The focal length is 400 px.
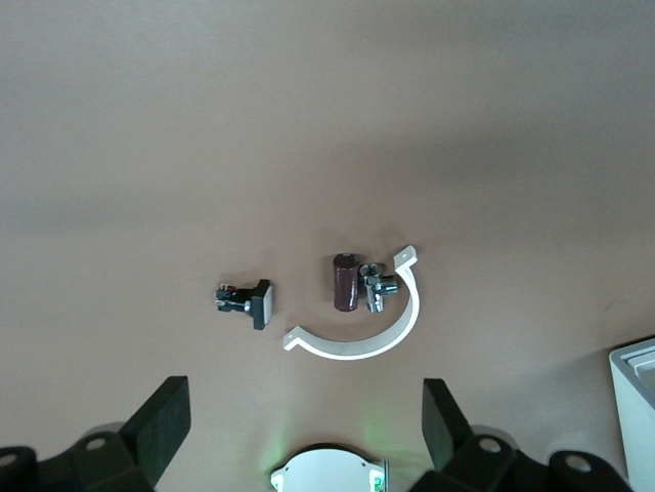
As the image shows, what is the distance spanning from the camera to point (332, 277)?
0.457m

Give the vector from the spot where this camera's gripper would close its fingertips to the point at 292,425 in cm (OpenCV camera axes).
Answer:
(-4.8, 20.4, 43.5)

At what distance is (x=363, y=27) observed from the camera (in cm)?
32.5

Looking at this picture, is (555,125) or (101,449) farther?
(555,125)

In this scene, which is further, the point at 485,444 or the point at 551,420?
the point at 551,420

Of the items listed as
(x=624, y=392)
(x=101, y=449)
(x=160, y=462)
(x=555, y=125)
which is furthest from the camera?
(x=624, y=392)

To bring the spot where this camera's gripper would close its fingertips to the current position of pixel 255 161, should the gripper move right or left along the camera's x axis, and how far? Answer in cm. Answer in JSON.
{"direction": "left", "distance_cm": 6.3}

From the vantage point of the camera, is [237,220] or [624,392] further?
[624,392]

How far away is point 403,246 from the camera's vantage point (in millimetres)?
436

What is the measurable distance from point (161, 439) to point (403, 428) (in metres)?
0.553

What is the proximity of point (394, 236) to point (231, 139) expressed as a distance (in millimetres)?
193

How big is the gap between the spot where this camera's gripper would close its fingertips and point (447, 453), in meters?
0.065

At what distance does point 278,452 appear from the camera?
63.6 centimetres

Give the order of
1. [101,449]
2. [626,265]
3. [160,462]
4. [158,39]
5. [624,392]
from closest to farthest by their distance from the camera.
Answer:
[101,449] → [160,462] → [158,39] → [626,265] → [624,392]

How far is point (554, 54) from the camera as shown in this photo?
0.338 m

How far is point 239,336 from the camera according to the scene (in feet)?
1.653

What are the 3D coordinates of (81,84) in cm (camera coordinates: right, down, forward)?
(-21.9, -14.6, 34.5)

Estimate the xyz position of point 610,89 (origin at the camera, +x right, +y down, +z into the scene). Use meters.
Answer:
(0.251, -0.144, 0.353)

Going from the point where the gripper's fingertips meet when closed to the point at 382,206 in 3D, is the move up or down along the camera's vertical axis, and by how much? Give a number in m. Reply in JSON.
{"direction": "up", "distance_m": 0.108}

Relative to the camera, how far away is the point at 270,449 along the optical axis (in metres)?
0.632

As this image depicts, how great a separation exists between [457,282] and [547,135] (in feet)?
0.590

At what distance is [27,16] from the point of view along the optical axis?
31.9cm

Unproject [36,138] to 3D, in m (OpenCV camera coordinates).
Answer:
(-0.277, -0.105, 0.370)

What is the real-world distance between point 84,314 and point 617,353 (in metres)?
0.678

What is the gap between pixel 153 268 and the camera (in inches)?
17.61

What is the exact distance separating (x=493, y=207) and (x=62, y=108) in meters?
0.425

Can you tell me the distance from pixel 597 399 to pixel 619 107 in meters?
0.431
